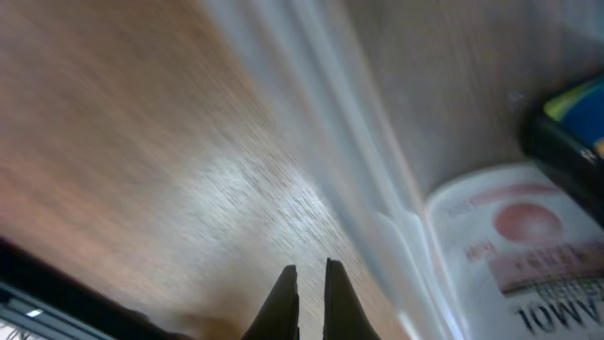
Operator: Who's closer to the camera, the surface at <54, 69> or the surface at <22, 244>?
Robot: surface at <54, 69>
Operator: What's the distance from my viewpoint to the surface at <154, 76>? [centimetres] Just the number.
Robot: 13.4
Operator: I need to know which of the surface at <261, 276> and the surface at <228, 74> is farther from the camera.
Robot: surface at <261, 276>
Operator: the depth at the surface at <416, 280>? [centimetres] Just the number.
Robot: 20.9
